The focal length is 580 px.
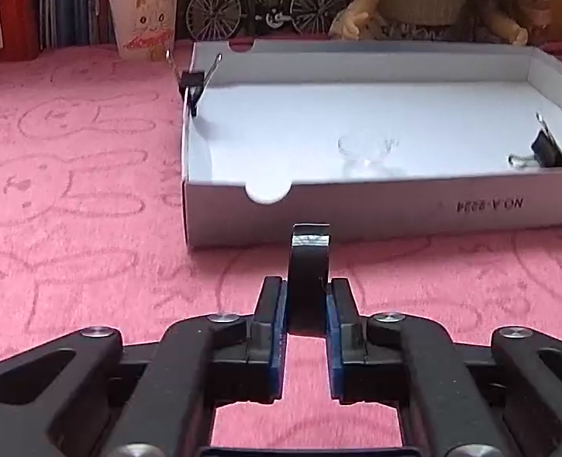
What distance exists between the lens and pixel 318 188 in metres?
0.26

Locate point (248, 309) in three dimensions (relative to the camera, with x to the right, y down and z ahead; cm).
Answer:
(-1.4, 3.4, 23.9)

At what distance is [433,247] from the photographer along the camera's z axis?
0.28m

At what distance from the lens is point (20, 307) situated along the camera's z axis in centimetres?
23.2

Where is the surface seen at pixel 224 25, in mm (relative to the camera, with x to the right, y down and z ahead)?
(-59, -205, 561)

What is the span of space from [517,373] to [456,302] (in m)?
0.16

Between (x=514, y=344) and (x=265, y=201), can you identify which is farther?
(x=265, y=201)

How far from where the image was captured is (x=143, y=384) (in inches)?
3.19

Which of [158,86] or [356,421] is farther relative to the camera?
[158,86]

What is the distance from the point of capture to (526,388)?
3.14 inches

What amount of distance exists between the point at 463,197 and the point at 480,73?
0.25 metres

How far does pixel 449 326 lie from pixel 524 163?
0.558 ft

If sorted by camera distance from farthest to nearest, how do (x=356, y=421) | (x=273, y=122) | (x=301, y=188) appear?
(x=273, y=122) → (x=301, y=188) → (x=356, y=421)

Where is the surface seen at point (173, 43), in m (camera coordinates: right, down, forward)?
(-0.105, -0.175, 0.531)

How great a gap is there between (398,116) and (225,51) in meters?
0.15

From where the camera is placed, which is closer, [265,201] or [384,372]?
[384,372]

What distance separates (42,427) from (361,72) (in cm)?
43.5

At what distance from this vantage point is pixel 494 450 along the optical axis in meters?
0.06

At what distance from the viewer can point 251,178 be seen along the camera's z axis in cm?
32.4

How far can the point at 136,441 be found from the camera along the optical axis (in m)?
0.07

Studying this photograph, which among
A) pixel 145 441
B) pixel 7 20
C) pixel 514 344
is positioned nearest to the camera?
pixel 145 441

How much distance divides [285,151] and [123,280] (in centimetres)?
14.4

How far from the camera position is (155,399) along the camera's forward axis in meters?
0.08
